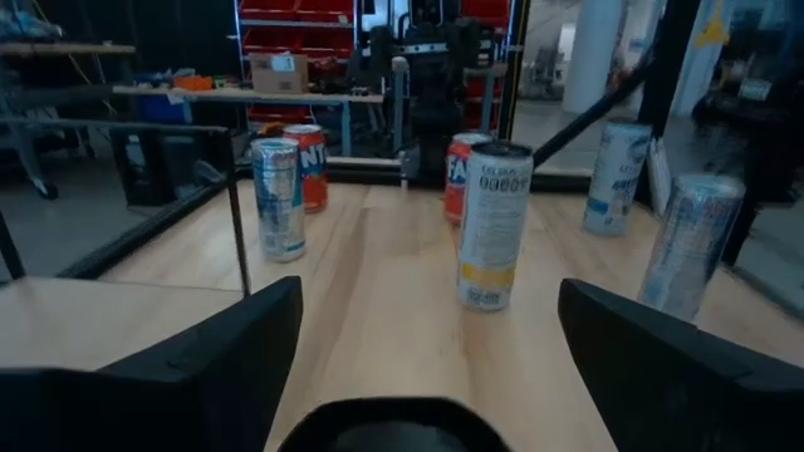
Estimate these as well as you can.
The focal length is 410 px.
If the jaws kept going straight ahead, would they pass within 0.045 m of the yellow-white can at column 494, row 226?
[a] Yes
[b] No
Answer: b
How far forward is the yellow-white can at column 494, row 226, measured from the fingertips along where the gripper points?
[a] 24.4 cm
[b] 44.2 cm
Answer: a
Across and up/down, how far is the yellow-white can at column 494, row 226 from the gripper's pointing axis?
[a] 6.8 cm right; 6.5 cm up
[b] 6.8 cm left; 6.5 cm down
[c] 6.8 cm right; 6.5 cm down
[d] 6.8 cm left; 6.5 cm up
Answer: c
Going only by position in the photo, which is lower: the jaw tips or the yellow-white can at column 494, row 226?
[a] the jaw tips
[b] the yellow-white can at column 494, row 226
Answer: a
